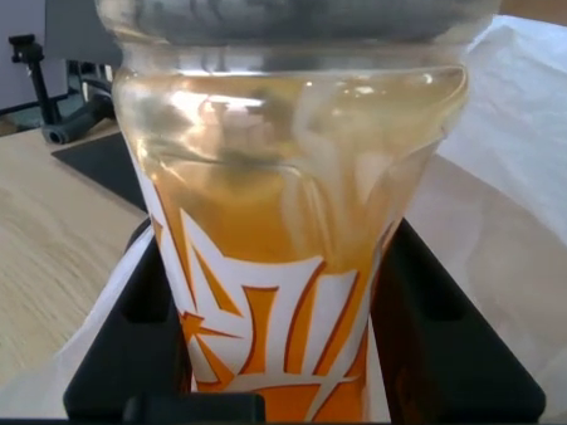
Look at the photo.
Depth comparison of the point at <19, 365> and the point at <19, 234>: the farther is the point at <19, 234>.
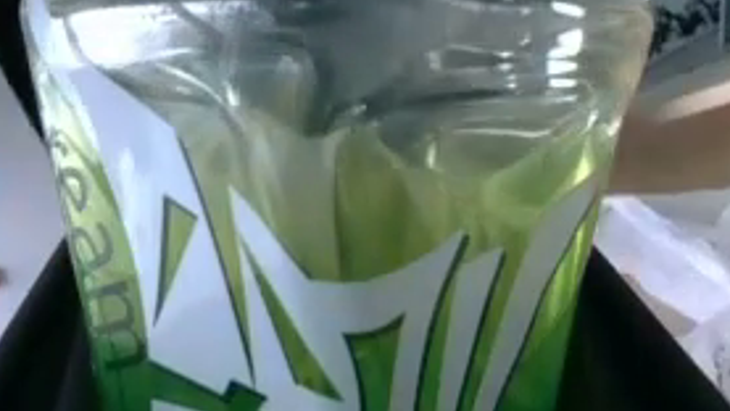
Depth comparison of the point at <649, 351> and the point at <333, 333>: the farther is the point at <649, 351>.
